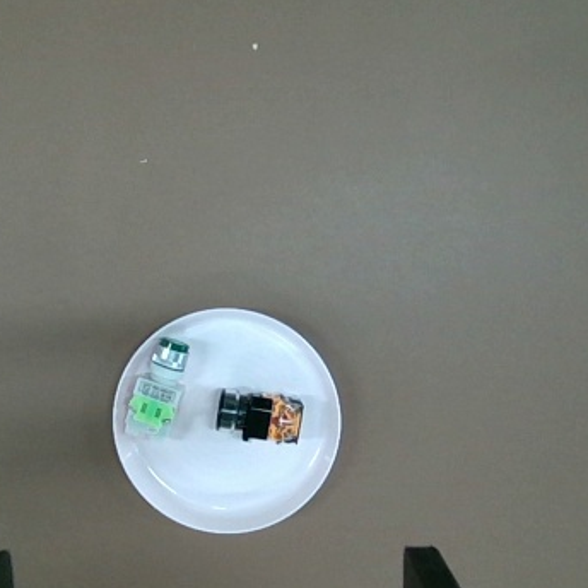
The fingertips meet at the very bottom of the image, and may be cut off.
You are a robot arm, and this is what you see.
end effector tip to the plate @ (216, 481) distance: 0.395 m
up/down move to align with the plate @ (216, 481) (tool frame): 0.118 m down
